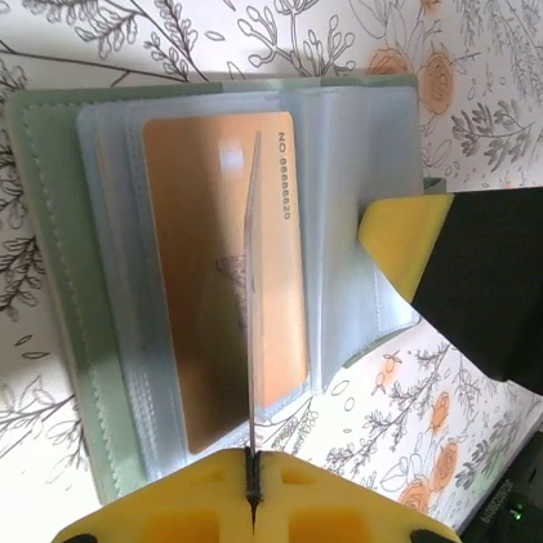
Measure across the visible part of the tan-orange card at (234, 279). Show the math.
Actual span ≈ 7.7 cm
Endpoints: (216, 117), (247, 396)
Span in pixels = sqrt((247 - 216)^2 + (396 - 117)^2) = 281 px
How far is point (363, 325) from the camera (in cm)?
19.2
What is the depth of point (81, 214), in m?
0.113
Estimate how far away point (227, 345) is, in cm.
13.7
